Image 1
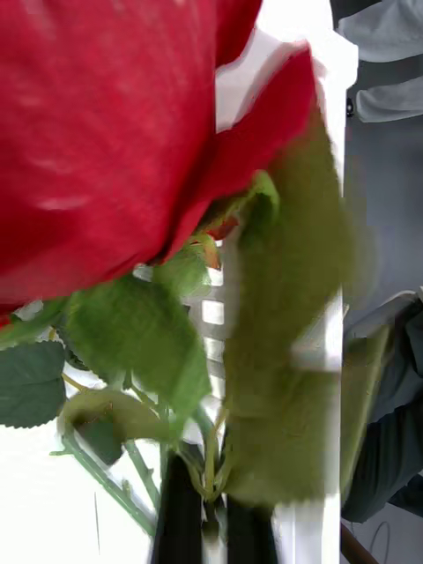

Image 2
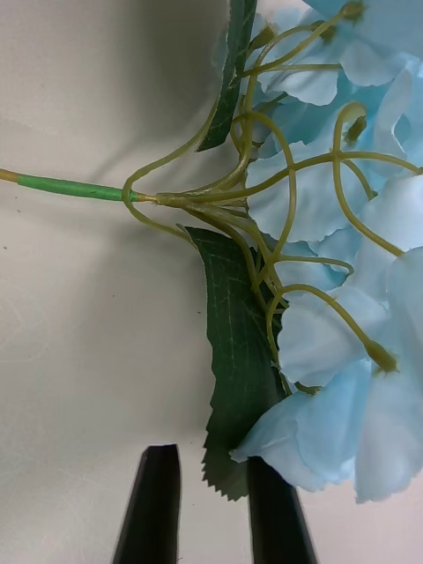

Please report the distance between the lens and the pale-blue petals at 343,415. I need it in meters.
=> Around 0.081 m.
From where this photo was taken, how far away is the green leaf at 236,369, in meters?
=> Around 0.092 m.
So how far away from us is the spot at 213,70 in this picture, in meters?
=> Around 0.130 m.
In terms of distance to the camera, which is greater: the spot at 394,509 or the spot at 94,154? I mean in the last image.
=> The spot at 394,509.
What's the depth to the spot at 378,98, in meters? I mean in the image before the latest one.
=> Around 1.498 m.
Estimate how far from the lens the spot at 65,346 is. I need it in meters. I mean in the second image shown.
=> Around 0.125 m.
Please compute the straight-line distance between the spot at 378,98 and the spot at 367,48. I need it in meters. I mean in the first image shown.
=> Around 0.230 m.
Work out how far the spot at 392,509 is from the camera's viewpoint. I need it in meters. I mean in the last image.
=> Around 0.182 m.
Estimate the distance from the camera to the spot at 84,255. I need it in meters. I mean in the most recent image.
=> Around 0.123 m.
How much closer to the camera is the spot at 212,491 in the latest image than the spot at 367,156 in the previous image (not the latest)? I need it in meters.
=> 1.495 m.
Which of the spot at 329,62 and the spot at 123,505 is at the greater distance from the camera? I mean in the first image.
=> The spot at 123,505.
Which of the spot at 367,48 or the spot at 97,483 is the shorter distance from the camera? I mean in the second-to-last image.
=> The spot at 97,483.
